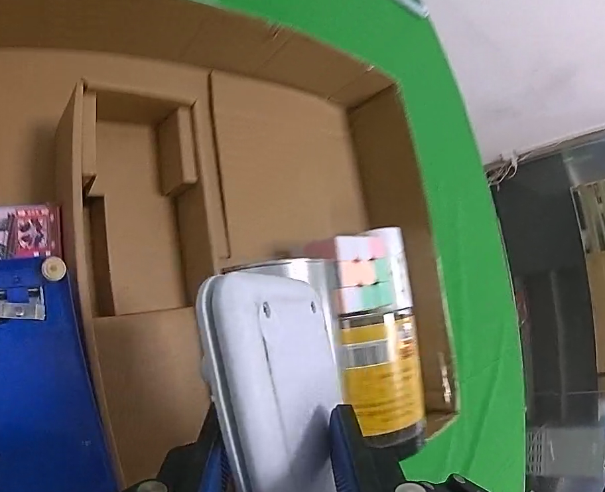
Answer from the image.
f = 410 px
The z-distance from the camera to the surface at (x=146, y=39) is 0.269 m.
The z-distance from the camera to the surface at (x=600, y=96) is 1.458 m.
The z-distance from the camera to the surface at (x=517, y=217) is 2.387 m.
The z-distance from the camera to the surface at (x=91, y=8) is 0.221 m.
